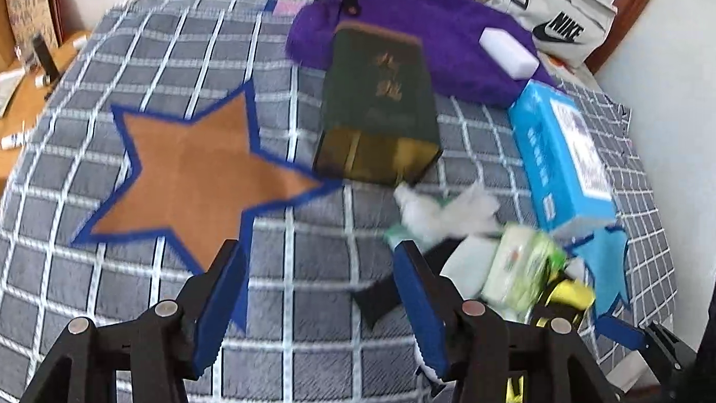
Question: Estimate how far the purple towel seen at (417, 25) lies from the white sponge block seen at (510, 51) in the physical scene. Give it in meters.
Answer: 0.135

Question: What does the dark green box measure across? Give it in meters.
Answer: 0.080

Question: Along the viewing direction, how far away is the white sponge block? Give it in meters.
Answer: 0.353

Question: What is the distance between the camera and the purple towel? Give it in meters.
Answer: 0.378

Question: Give me the range from the camera to the brown star mat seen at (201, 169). Give it in meters.
Answer: 0.219

